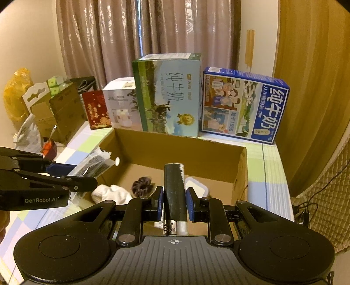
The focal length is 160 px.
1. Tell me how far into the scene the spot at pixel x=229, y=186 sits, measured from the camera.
42.0cm
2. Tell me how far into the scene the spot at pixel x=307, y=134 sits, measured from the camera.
56.4cm
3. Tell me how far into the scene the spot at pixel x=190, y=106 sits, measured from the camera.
50.6cm
